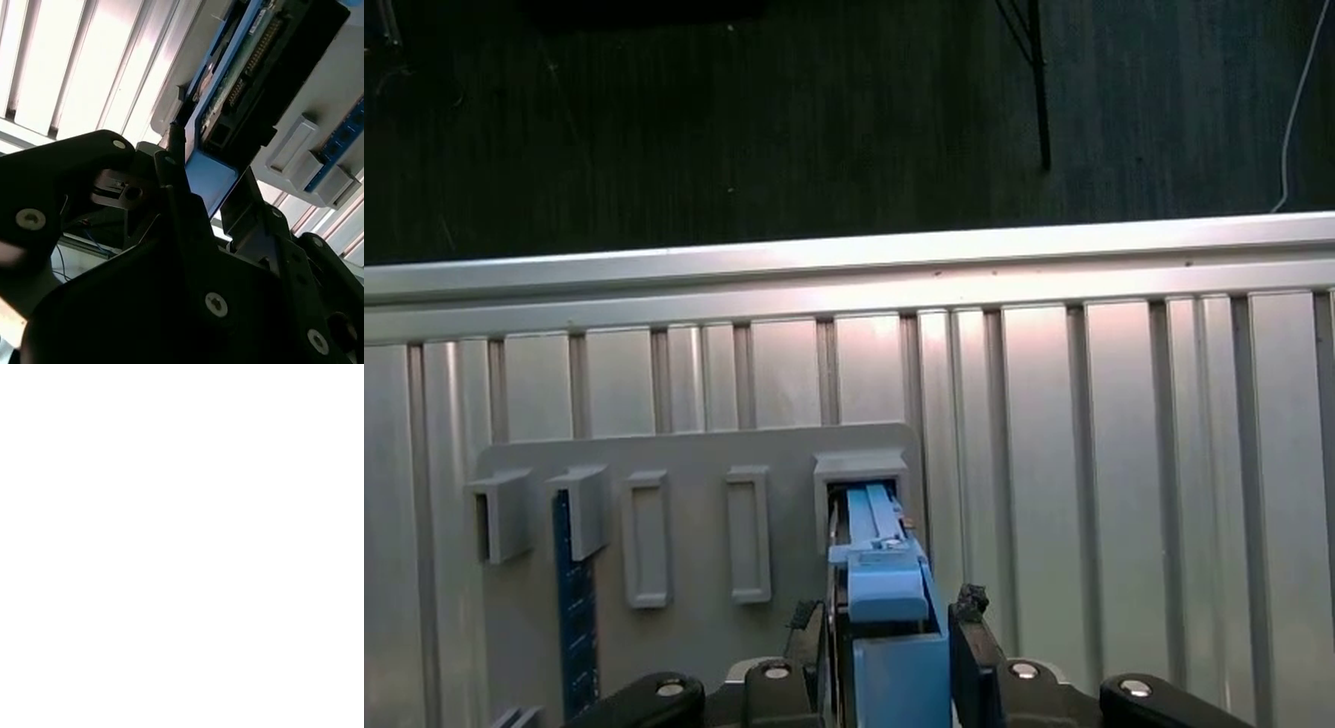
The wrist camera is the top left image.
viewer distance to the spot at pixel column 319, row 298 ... 3.1 in
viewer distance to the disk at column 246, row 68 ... 4.3 in
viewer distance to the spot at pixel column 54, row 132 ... 11.2 in
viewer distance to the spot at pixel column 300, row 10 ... 3.9 in
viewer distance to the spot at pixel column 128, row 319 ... 2.4 in
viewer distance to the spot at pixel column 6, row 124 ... 11.0 in
